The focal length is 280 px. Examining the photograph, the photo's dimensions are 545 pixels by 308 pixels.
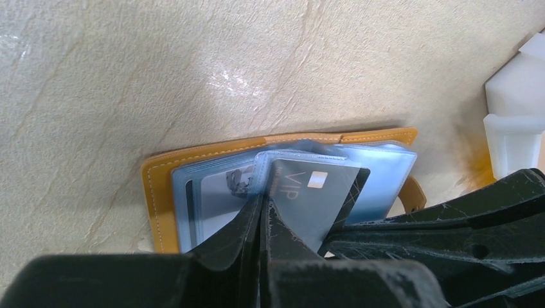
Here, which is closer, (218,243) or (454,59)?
(218,243)

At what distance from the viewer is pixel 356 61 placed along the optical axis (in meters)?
0.134

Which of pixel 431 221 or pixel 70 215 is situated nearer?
pixel 70 215

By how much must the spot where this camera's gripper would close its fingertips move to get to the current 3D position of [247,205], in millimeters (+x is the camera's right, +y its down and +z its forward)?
(-5, -2, -24)

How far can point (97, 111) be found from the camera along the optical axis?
0.318 feet

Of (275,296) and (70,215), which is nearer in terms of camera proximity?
(275,296)

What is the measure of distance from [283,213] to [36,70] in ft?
0.402

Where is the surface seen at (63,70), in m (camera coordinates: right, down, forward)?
(-0.067, -0.027, 0.085)

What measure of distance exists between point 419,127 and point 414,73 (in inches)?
2.02

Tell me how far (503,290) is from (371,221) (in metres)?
0.071

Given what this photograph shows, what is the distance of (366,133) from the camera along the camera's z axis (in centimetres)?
15.7

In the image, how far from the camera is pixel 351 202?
17.0 cm

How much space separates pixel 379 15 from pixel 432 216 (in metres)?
0.118

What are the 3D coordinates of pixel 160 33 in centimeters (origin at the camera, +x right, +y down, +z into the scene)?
(-3.8, -4.1, 9.1)

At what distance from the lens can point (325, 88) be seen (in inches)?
5.36

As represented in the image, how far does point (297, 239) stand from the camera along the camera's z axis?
8.7 centimetres

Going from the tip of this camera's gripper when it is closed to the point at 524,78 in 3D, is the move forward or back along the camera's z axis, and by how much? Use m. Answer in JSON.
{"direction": "forward", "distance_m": 0.036}

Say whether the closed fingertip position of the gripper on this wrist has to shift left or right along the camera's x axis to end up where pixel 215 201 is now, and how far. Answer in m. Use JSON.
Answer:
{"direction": "left", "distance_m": 0.022}

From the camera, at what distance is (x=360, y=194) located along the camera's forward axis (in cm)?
17.0

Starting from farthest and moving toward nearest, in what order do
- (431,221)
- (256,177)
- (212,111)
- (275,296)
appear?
(431,221), (256,177), (212,111), (275,296)

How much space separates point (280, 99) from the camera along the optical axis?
0.128 m

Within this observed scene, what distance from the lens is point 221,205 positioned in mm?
138

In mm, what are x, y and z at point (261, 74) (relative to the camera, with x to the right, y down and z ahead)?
(-7, -34, 116)

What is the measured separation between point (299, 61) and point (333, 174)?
6.5 cm

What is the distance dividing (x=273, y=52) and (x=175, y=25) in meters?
0.039

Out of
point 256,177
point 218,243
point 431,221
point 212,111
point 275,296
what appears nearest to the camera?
point 275,296

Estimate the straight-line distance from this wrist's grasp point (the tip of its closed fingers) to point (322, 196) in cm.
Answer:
3.6
